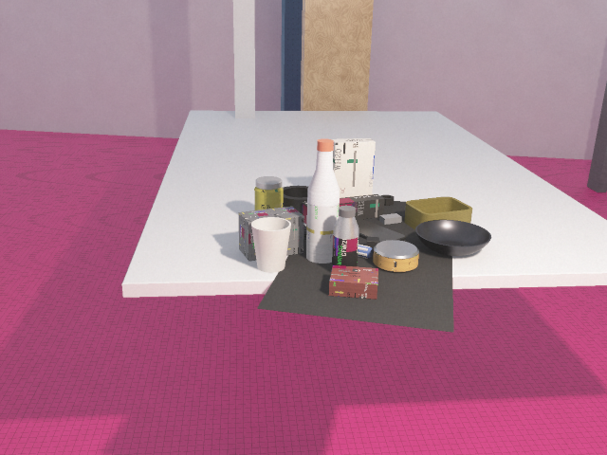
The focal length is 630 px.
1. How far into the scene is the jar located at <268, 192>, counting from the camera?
1.34 meters.
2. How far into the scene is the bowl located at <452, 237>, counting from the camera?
1.32 meters.
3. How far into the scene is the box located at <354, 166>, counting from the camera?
1.43 meters.
